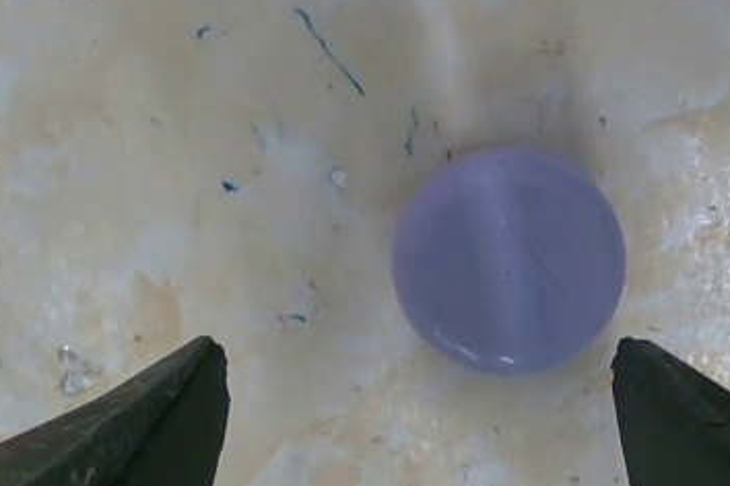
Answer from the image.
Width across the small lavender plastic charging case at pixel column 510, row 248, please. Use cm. Somewhere near 5.0cm.
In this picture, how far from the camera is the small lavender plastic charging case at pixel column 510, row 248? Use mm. Close to 170mm.
